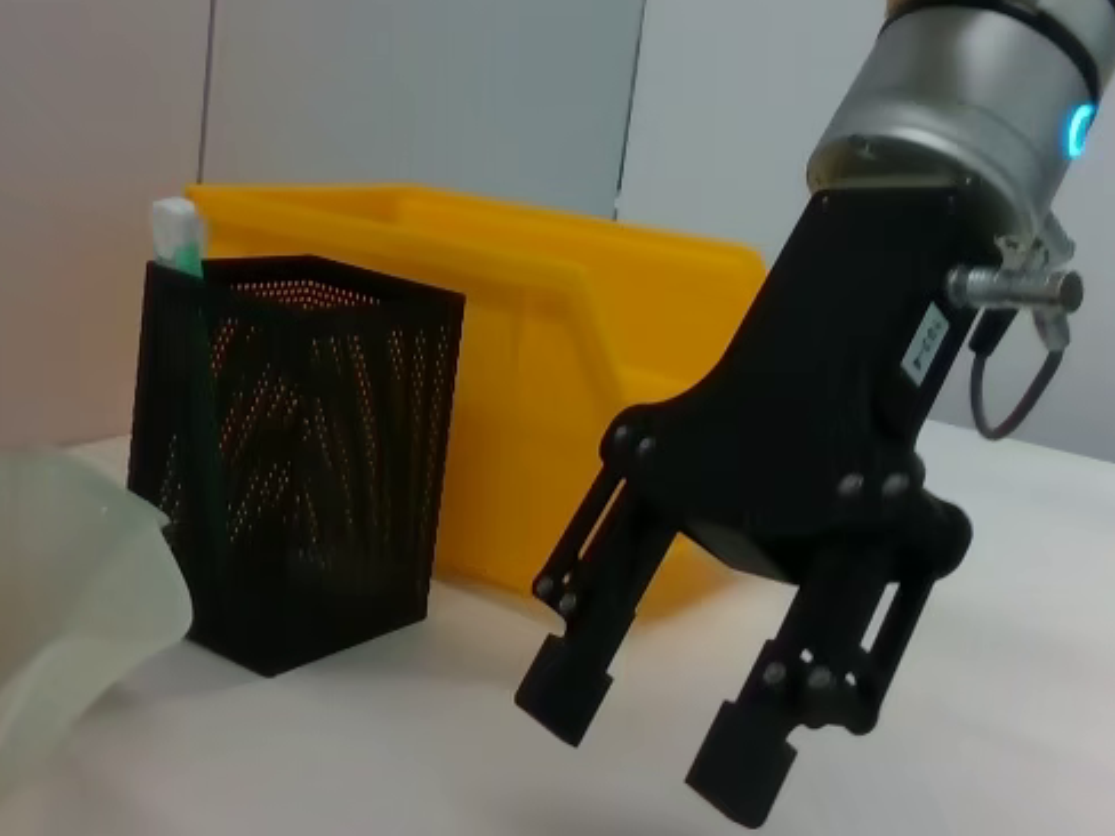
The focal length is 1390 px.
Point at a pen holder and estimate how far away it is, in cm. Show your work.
Pixel: (293, 407)
Endpoints: (131, 453), (442, 480)
Size in pixels = sqrt((442 - 131)^2 + (480 - 453)^2) = 312 px
Actual size: about 9.7 cm
Depth = focal length * actual size / size in pixels = 1390 * 9.7 / 312 = 43.2 cm
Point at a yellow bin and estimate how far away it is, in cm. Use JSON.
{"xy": [597, 316], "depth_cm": 44.7}
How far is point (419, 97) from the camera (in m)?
0.76
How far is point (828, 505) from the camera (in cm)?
27.4
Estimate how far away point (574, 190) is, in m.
0.93
